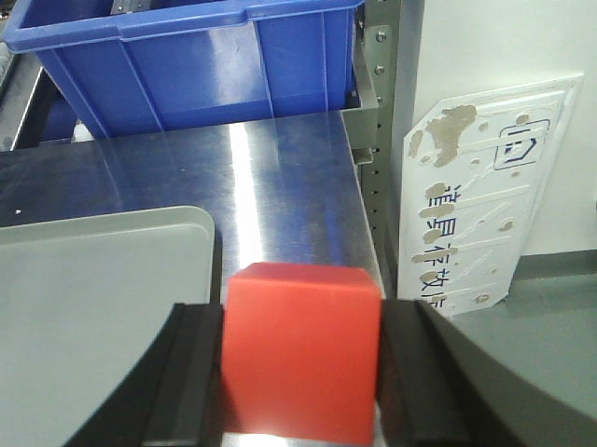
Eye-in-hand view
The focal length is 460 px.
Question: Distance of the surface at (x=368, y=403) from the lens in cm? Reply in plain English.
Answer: The distance from the camera to the surface at (x=368, y=403) is 9.7 centimeters.

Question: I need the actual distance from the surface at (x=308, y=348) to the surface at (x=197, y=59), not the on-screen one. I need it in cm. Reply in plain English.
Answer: Between the surface at (x=308, y=348) and the surface at (x=197, y=59), the distance is 43.9 centimeters.

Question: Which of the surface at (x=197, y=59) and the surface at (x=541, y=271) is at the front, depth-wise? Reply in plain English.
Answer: Between the surface at (x=197, y=59) and the surface at (x=541, y=271), the one more in the foreground is the surface at (x=197, y=59).

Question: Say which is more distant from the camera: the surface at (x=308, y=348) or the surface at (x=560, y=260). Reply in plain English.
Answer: In this photo, of the surface at (x=308, y=348) and the surface at (x=560, y=260), the more distant one is the surface at (x=560, y=260).

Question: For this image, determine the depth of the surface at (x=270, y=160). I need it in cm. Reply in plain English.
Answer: Along the camera's viewing axis, the surface at (x=270, y=160) is 48.5 centimeters out.

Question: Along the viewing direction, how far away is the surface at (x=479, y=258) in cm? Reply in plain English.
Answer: As far as I can tell, the surface at (x=479, y=258) is 104.8 centimeters from the camera.

